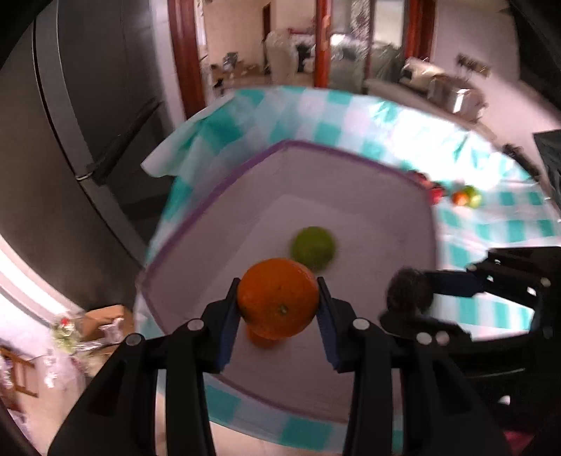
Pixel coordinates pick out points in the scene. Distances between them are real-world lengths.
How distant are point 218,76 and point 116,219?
17.234 ft

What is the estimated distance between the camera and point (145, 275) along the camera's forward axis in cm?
17.9

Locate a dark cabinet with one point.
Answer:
(70,140)

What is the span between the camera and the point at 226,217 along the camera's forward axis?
0.288 metres

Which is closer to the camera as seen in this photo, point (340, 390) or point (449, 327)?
point (449, 327)

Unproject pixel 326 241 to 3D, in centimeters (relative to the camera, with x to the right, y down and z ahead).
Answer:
(6.4, 1.4, 28.5)

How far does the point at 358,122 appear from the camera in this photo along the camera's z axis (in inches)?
17.20

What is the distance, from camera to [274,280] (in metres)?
0.100

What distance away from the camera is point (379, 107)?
409mm

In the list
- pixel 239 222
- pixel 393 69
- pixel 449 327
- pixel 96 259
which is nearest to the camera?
pixel 449 327

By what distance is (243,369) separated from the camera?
221mm

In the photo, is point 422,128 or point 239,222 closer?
point 239,222

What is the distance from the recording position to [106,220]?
415mm

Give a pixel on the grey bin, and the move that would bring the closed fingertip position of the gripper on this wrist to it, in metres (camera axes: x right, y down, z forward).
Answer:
(217, 196), offset (-0.076, -0.077, 0.129)

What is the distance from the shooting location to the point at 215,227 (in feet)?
0.896

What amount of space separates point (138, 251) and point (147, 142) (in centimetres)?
39.5

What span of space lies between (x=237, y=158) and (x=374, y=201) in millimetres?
230

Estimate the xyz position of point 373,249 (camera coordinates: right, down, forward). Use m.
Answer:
(0.155, 0.031, 0.330)

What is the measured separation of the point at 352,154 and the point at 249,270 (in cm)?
27.6
